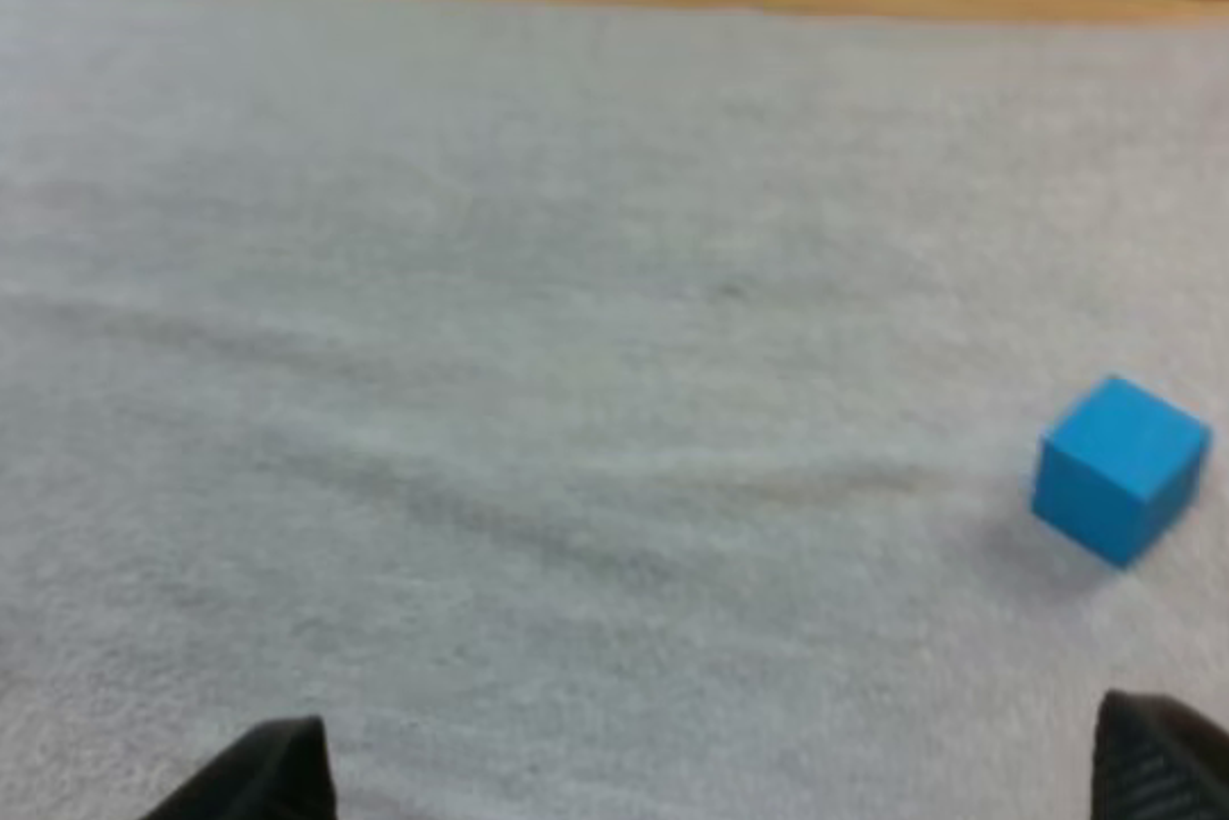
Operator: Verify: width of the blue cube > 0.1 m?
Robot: no
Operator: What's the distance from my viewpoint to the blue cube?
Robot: 0.44 m
